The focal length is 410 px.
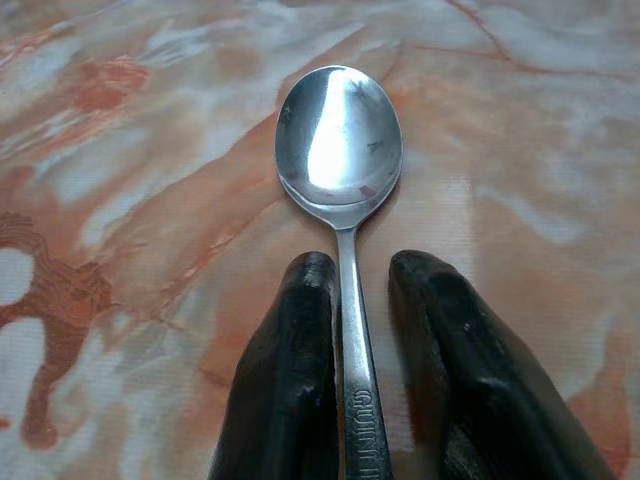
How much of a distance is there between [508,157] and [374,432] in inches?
3.91

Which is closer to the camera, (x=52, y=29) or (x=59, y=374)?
(x=59, y=374)

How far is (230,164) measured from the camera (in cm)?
14.8

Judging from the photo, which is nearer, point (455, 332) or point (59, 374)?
point (455, 332)

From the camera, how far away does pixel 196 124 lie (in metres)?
0.165

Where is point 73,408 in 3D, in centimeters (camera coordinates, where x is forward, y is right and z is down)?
(10.2, -6.4, 4.5)

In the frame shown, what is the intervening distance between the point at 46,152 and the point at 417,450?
0.180 m

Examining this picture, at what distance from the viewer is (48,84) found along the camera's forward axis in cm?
20.1

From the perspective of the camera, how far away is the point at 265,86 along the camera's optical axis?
0.175 metres

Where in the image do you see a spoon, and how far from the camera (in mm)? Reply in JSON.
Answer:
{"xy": [340, 139], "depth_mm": 136}

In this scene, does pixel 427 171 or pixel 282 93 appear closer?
pixel 427 171

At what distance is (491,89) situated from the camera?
15.5cm

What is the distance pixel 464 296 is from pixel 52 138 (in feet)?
0.597

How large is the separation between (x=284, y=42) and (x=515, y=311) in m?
0.163

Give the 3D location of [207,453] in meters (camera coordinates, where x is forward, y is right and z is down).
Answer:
(0.091, -0.026, 0.051)

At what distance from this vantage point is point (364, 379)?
9.1cm

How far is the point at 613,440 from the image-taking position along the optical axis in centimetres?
8.3

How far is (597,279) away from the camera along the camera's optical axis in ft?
0.343
